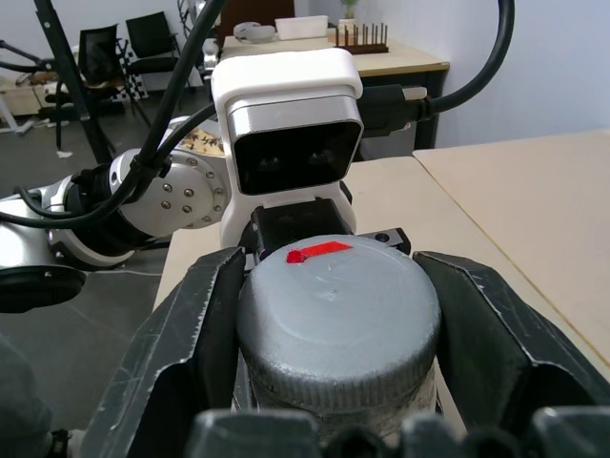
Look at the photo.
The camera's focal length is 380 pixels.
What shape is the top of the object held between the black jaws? Its top is round, like a disc with slightly rounded edges.
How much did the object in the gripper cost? Can't tell from the photo.
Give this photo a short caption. Robot gripper holding a grey-lidded container
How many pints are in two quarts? Four pints.
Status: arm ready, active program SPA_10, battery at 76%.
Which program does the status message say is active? The active program is SPA_10.
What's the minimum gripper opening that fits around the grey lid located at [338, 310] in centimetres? 4.3 centimetres.
